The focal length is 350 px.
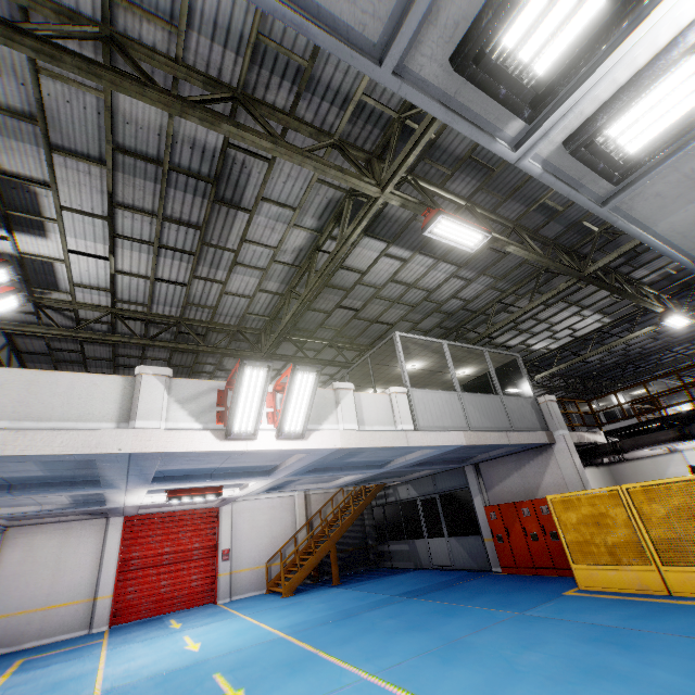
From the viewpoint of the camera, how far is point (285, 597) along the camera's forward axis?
13.9 m

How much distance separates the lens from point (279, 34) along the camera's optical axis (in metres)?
5.42

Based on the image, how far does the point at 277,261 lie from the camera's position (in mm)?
9867

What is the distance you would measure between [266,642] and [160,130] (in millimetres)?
11464

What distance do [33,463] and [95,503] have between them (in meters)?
6.12

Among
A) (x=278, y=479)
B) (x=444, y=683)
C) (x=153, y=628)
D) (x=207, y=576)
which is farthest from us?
(x=207, y=576)

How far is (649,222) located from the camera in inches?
118

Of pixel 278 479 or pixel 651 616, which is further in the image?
pixel 278 479

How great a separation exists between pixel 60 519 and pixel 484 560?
53.9 ft

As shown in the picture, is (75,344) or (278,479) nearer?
(278,479)

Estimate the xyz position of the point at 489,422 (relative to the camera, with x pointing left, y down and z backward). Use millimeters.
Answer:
(-4343, 2313, -10648)

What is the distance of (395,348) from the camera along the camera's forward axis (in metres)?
10.2

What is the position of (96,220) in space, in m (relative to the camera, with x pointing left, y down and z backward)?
(5.76, -2.90, -7.96)

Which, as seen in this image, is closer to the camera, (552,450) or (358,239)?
(358,239)

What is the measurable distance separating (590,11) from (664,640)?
8.31 metres

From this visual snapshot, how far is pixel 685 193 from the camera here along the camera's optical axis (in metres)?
2.76

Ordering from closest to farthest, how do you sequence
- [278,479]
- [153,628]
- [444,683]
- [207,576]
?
[444,683]
[278,479]
[153,628]
[207,576]

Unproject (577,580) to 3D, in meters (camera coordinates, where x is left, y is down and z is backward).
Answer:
(-6.00, 6.09, -9.08)

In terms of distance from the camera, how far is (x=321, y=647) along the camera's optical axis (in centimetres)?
750

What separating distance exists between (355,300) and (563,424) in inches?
330

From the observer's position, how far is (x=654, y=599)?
741cm

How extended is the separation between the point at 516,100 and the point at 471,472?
14.7 meters

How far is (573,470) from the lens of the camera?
1128cm
